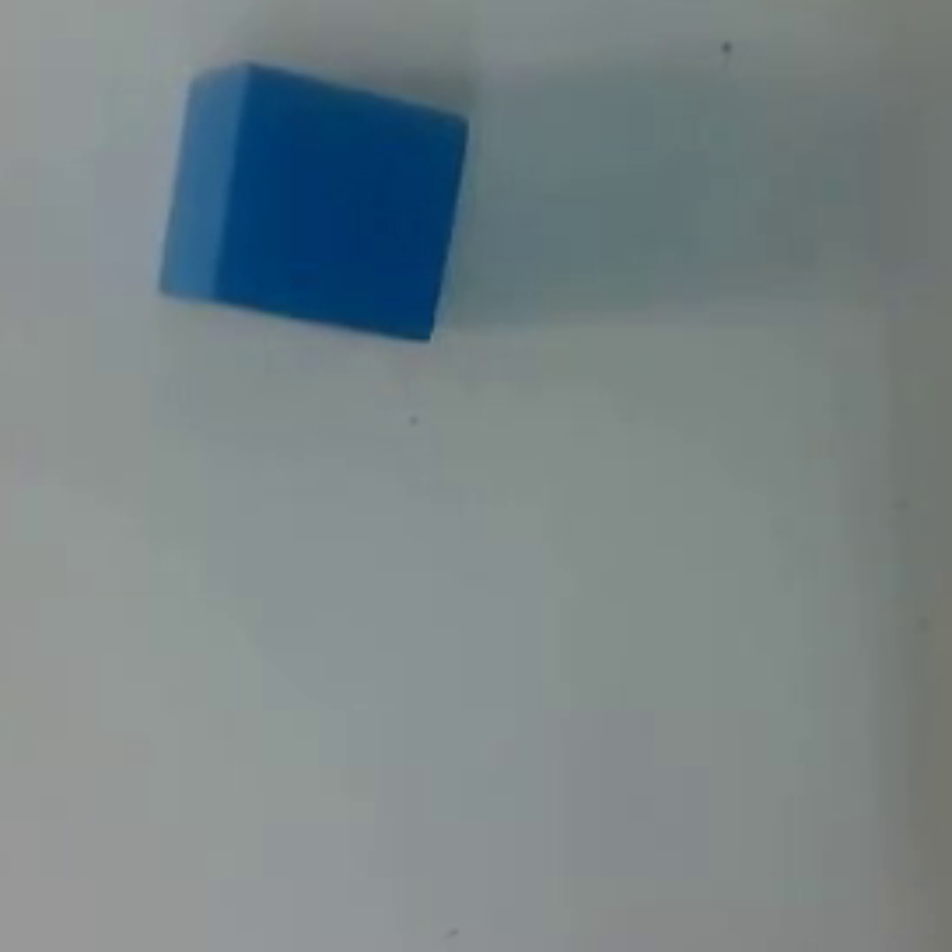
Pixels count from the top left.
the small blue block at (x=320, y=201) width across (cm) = 3.7
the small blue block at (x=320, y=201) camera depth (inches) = 10.3
